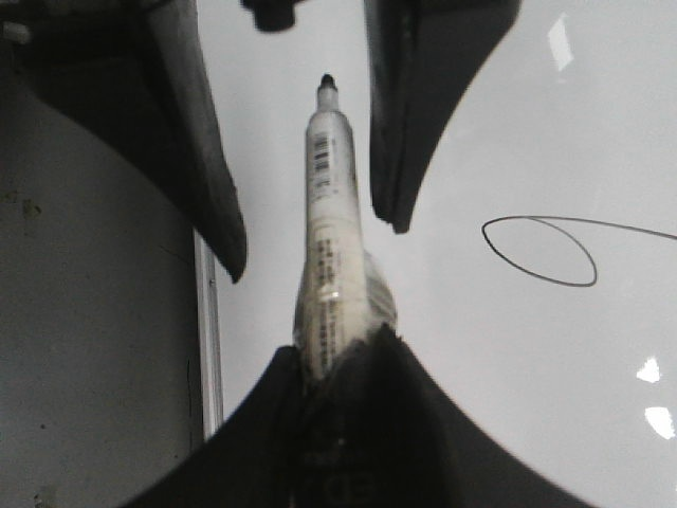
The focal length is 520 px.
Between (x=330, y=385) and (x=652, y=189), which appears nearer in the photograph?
(x=330, y=385)

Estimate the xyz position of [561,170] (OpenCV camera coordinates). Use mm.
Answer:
(135, -42, 314)

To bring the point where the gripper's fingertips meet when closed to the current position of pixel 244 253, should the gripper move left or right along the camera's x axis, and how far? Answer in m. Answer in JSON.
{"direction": "left", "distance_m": 0.028}

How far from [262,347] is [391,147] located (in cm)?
27.6

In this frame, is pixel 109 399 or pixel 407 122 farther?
pixel 109 399

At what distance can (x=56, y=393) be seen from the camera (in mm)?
927

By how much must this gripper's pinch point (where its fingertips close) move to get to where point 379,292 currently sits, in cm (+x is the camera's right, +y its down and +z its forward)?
(0.8, -1.9, 1.2)

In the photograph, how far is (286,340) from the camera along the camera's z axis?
0.37 meters

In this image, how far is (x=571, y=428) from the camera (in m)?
0.28

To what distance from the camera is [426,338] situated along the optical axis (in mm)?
327

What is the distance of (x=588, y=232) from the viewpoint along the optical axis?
0.987 ft

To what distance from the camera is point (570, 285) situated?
300 millimetres

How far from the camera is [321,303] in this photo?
0.389 ft

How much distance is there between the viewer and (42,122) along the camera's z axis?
1.01 m

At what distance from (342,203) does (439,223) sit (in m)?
0.21

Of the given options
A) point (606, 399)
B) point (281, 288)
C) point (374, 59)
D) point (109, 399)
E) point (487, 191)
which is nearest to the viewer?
point (374, 59)

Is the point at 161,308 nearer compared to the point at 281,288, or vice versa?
the point at 281,288

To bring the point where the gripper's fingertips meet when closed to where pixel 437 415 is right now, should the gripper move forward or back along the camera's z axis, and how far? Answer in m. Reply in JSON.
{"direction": "back", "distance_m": 0.036}

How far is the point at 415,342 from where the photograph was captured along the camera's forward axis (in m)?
0.33

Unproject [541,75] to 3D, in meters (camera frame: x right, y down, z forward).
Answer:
(0.128, -0.103, 0.327)

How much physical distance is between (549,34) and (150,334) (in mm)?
912

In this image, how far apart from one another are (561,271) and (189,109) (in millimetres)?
256

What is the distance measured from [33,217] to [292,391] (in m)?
1.03

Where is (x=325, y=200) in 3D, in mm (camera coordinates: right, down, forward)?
(-3, -11, 134)

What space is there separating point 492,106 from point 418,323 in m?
0.15

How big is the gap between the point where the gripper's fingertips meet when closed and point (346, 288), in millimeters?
22

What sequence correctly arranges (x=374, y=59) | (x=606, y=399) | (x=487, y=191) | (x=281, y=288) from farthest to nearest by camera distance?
(x=281, y=288)
(x=487, y=191)
(x=606, y=399)
(x=374, y=59)
